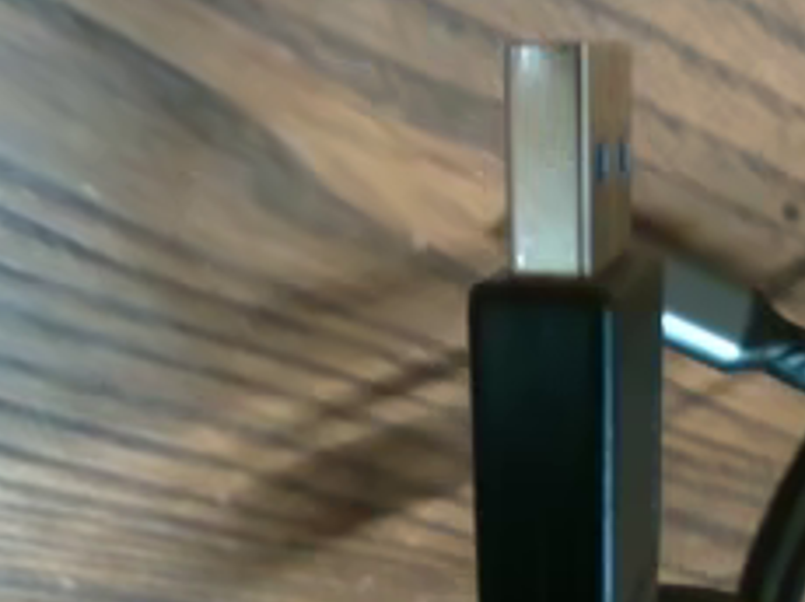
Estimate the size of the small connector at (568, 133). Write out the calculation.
Real size ≈ 1.5 cm
Endpoints: (568, 43), (568, 274)
Size in the image = 274 − 43 = 231 px
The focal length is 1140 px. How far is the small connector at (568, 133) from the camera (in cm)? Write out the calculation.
Depth = focal length × real size ÷ size in the image = 1140 × 1.5 ÷ 231 = 7.4 cm
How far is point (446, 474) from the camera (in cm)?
15.4
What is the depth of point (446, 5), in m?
0.11
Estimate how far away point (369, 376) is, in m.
0.14
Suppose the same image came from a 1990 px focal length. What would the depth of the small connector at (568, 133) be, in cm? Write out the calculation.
Depth = focal length × real size ÷ size in the image = 1990 × 1.5 ÷ 231 = 12.9 cm
